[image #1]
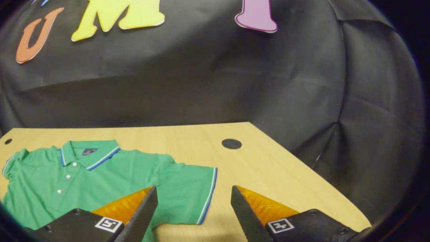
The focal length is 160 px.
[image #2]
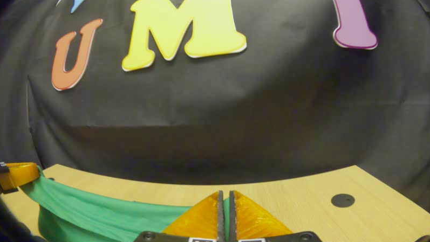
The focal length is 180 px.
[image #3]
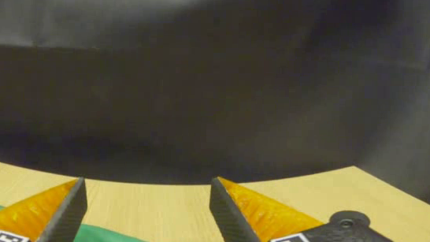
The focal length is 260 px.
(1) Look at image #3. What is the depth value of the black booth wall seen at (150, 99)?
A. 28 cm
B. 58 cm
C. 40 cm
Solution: A. 28 cm
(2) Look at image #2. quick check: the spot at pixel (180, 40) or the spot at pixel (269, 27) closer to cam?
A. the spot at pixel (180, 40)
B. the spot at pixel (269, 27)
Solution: B. the spot at pixel (269, 27)
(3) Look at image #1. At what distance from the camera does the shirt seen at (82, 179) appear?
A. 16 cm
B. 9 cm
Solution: A. 16 cm
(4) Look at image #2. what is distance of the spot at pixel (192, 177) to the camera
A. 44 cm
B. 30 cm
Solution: A. 44 cm
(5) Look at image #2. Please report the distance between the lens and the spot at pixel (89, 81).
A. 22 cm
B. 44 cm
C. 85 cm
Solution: B. 44 cm
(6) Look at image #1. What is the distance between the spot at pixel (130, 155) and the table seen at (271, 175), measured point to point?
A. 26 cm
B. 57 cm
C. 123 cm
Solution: A. 26 cm
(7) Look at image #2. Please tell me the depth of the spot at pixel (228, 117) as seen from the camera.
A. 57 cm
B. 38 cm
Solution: B. 38 cm
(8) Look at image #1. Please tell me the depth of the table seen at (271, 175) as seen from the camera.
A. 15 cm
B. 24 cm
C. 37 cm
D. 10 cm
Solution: B. 24 cm
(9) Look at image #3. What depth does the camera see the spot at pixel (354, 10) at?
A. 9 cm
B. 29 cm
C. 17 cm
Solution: B. 29 cm
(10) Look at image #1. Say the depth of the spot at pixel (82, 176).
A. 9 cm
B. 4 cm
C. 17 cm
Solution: C. 17 cm
